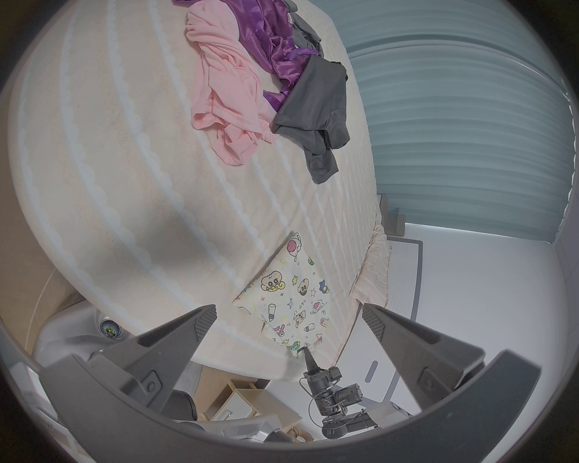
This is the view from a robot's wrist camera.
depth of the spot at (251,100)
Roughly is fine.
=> 7in.
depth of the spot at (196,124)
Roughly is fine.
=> 7in.
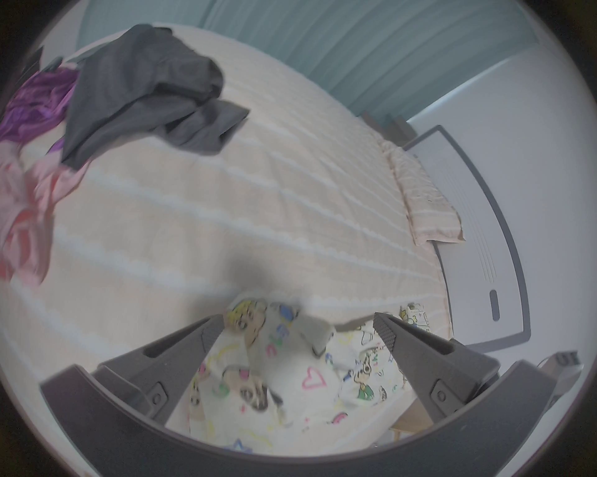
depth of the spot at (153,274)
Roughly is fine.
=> 5in.
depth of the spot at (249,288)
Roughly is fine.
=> 6in.
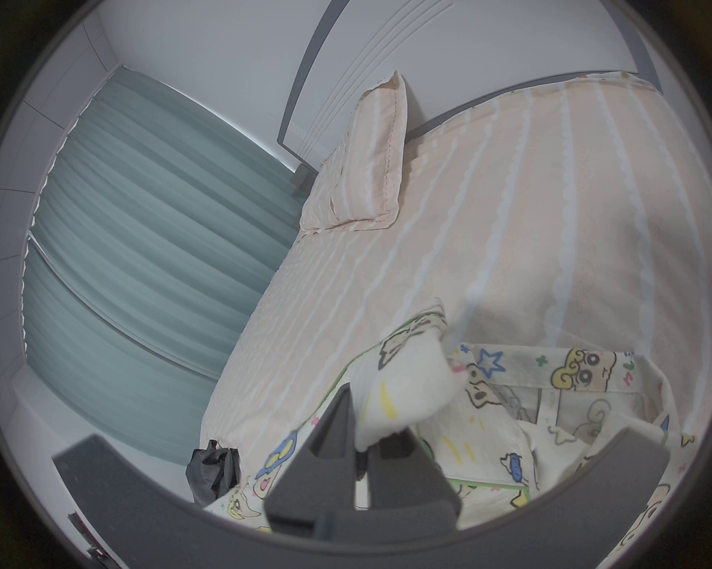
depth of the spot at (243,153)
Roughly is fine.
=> 44in.
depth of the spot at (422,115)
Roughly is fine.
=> 16in.
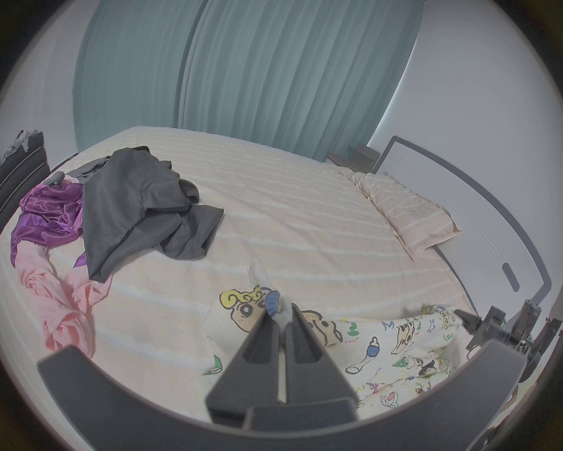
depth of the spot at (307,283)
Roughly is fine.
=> 11in.
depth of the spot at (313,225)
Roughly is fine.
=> 17in.
